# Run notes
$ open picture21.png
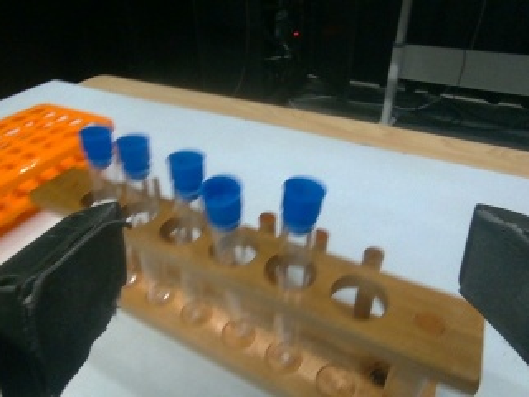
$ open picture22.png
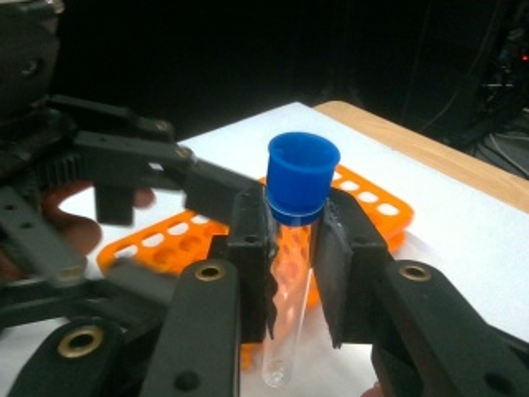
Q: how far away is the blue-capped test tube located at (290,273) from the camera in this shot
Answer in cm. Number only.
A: 8.8
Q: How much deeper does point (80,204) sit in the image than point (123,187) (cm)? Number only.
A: 23.1
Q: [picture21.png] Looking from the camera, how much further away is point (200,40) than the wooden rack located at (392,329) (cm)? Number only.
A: 138.3
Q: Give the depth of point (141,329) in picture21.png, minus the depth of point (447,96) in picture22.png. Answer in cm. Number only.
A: -118.5
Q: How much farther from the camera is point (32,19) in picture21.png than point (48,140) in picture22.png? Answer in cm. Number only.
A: 106.9
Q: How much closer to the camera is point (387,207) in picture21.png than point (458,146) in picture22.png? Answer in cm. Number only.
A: 126.4
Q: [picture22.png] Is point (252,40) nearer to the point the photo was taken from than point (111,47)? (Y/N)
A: N
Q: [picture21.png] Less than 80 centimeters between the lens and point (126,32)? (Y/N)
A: N
